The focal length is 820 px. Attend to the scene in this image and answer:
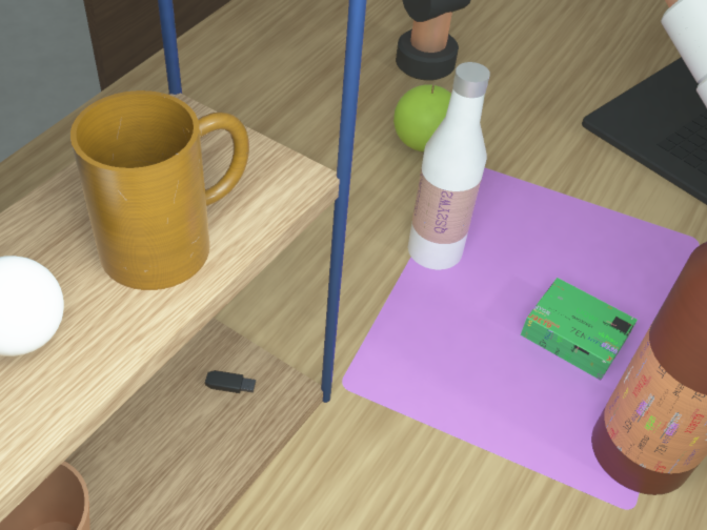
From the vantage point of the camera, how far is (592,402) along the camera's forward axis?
78.6cm

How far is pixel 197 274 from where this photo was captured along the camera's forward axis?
1.611 feet

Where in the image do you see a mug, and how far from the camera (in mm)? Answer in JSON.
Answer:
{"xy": [156, 200], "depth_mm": 429}

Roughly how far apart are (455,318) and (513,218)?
16.8 centimetres

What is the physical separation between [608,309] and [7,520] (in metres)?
0.576

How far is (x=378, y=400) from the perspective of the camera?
30.31 inches

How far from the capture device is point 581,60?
3.815ft

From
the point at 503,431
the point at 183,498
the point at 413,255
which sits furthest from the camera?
the point at 413,255

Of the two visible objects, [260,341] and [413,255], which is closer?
[260,341]

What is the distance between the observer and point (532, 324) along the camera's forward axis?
81.1 centimetres

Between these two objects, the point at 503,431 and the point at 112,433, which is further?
the point at 503,431

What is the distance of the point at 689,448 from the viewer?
2.183 feet

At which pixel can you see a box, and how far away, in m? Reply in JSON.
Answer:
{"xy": [578, 328], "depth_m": 0.805}

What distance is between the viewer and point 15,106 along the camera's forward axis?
7.995 ft

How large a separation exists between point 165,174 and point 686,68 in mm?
935

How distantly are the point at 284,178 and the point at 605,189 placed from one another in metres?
0.554

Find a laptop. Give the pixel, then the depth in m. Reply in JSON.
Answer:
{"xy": [690, 142], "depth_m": 1.037}

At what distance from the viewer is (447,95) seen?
3.186 feet

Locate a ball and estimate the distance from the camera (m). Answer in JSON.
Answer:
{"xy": [9, 306], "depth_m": 0.407}

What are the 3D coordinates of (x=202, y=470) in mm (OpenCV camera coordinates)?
(-128, 175, 691)

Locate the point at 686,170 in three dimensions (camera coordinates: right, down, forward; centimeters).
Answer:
(39.6, -11.2, 100.1)
